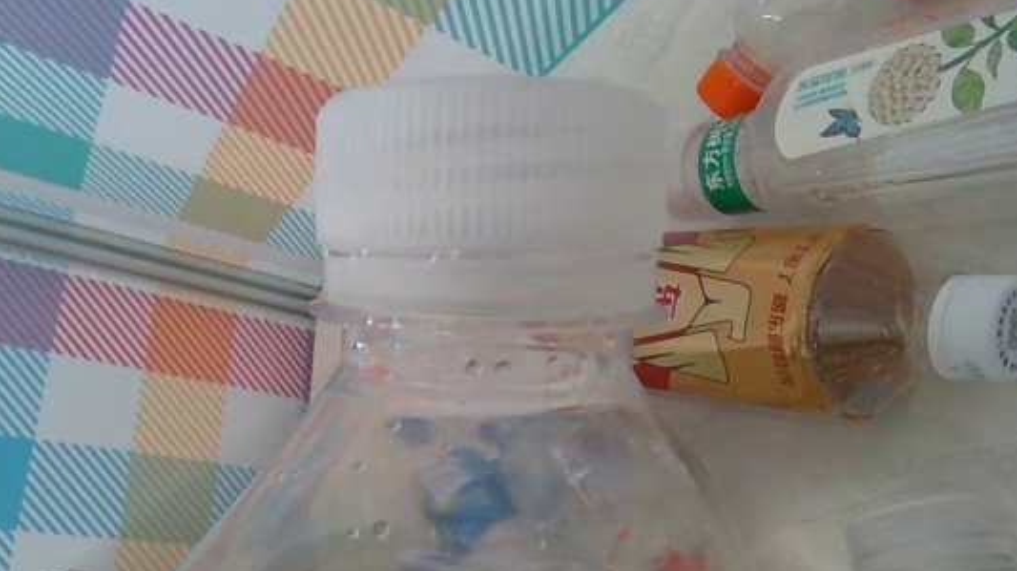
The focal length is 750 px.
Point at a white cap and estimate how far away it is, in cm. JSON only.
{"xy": [985, 321], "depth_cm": 20.3}
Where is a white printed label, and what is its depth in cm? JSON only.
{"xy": [958, 71], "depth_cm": 20.8}
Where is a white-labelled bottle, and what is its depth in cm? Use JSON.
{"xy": [937, 119], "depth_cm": 21.2}
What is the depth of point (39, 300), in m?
0.742
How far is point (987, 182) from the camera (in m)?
0.214
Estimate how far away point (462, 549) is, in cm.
6.9
